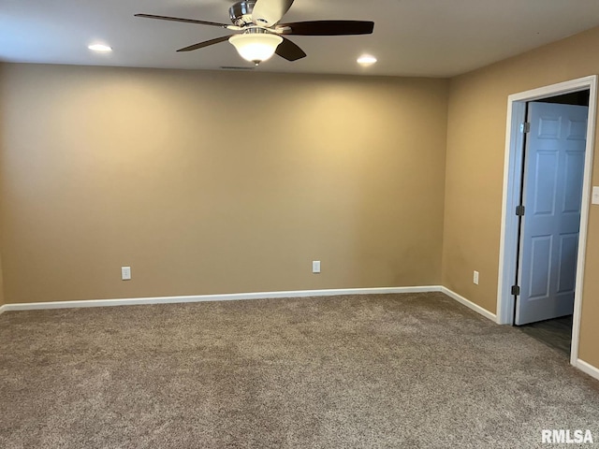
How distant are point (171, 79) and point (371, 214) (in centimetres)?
246

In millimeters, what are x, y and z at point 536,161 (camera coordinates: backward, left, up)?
(-3701, -2034, 542)

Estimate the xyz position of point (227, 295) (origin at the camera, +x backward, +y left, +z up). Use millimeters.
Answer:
(-4555, 755, -746)

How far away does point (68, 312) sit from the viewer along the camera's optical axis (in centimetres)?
413

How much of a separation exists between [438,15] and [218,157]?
2498mm

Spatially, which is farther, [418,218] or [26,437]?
[418,218]

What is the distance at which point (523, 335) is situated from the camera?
3.63m

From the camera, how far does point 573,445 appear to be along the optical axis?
7.23 ft

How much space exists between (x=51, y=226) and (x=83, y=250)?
1.19ft

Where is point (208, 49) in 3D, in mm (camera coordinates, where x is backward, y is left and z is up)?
(-3420, 723, 1390)

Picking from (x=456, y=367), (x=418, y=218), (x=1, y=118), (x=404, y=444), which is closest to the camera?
(x=404, y=444)

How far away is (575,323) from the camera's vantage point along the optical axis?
304cm

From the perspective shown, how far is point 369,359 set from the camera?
10.3ft

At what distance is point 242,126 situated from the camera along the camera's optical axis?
14.4 feet

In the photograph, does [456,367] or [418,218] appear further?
[418,218]

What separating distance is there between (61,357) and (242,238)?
1.96 metres

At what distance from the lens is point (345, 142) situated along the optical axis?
4566 millimetres

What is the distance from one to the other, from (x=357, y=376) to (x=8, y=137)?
377 cm

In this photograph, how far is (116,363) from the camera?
308 cm

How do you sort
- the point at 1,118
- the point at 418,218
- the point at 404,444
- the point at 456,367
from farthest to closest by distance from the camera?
the point at 418,218, the point at 1,118, the point at 456,367, the point at 404,444

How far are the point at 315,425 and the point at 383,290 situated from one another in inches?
104

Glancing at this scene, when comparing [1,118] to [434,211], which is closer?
[1,118]

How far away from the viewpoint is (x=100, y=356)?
3.19 meters
